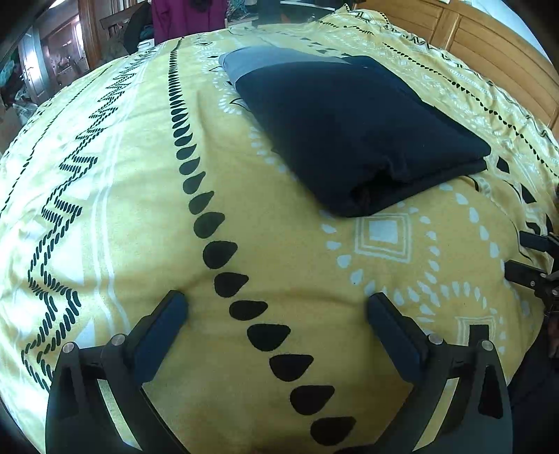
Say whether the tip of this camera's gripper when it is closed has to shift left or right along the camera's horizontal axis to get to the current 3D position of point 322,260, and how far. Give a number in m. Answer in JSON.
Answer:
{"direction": "right", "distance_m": 0.022}

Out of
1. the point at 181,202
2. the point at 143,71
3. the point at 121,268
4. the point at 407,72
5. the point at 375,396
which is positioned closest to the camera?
the point at 375,396

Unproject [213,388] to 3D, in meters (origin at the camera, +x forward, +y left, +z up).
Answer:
(0.070, 0.027, -0.065)

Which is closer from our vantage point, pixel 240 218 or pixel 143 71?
pixel 240 218

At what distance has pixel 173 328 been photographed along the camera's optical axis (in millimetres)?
80

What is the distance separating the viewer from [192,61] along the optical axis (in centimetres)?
31.4

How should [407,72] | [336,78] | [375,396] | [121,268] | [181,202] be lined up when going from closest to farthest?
[375,396]
[121,268]
[181,202]
[336,78]
[407,72]

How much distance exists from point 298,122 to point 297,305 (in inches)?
4.69

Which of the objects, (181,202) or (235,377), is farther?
(181,202)

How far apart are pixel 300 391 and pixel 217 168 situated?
0.14 m

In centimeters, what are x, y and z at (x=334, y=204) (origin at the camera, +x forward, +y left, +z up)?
(11.4, -3.1, 1.6)

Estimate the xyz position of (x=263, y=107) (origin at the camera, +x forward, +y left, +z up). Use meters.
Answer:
(0.161, 0.013, 0.107)

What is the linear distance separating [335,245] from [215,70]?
13.95 inches

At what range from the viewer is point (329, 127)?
0.13 m

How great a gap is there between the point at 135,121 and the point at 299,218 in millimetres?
217

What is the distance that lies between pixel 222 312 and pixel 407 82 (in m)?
0.53

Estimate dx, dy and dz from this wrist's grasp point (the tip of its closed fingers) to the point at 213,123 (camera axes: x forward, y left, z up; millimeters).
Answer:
(38, 58, 133)

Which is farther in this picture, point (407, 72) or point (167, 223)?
point (407, 72)

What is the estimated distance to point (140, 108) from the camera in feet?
0.64

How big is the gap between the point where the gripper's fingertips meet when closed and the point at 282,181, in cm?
6.7

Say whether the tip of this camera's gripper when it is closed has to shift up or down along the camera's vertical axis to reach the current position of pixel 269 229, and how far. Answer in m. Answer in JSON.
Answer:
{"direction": "up", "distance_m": 0.036}

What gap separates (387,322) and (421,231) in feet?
0.23

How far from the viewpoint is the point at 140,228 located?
0.11 meters

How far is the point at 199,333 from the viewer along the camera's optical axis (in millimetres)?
83

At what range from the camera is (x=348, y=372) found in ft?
0.25

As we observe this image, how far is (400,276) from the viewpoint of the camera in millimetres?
98

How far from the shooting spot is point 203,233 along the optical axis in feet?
0.35
